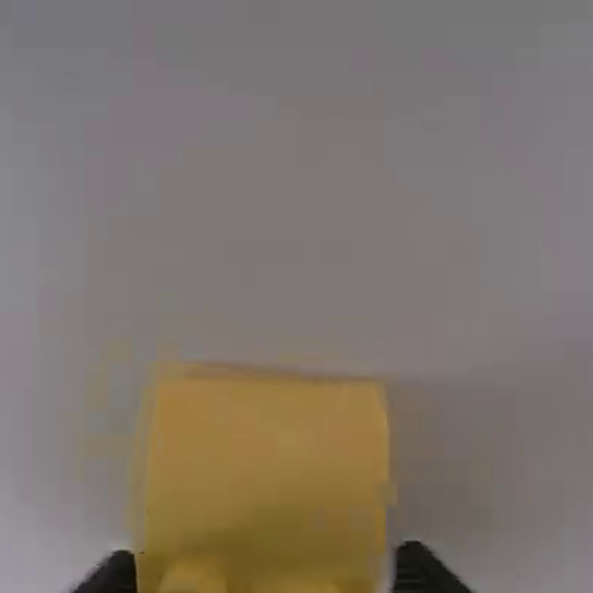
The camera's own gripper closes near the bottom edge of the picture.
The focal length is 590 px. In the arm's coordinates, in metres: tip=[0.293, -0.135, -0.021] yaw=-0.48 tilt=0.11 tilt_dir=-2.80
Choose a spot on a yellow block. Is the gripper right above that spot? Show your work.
Yellow block: at (267, 467)
Where the gripper would land: (268, 580)
Error right in the picture ≈ 0.000 m
Error up in the picture ≈ 0.027 m
Picture right, in the arm's axes = (cos(yaw), sin(yaw)) = (cos(-0.48), sin(-0.48)) = (0.887, -0.462)
Picture up, in the arm's axes = (-sin(yaw), cos(yaw)) = (0.462, 0.887)
Move = error right · picture right + error up · picture up = 0.000 · (0.887, -0.462) + 0.027 · (0.462, 0.887) = (0.012, 0.024) m
New position = tip + move = (0.293, -0.135) + (0.012, 0.024) = (0.305, -0.111) m
Distance to move = √(0.012² + 0.024²) = 0.027 m
Lined up (within 0.02 m)? 0.027 ≥ 0.02, so no
